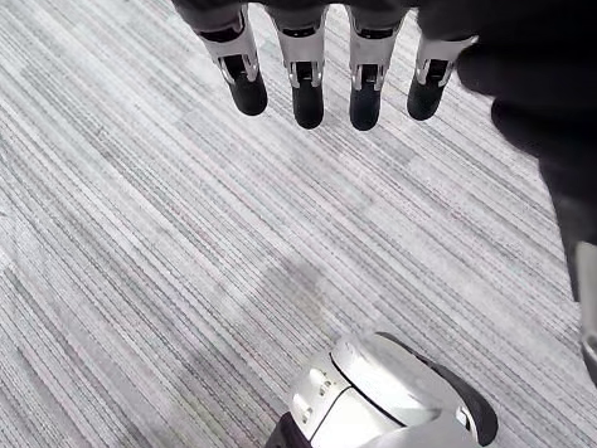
For the spot at pixel [257, 74] and the spot at pixel [3, 356], whose distance to the camera is larger?
Answer: the spot at pixel [3, 356]
what depth is the spot at pixel [542, 160] at
Report lengths in meters.
Answer: 0.067 m
Estimate how far from the lens the spot at pixel [241, 355] is. Report lengths in meters.
Answer: 0.540 m
Range to the spot at pixel [53, 56]? Report lengths in meters.
Answer: 0.783 m
the spot at pixel [97, 225] further than 1 m from cam
Answer: no
Need depth of the spot at pixel [262, 269] from the camera. Report lengths in meters.
Answer: 0.575 m
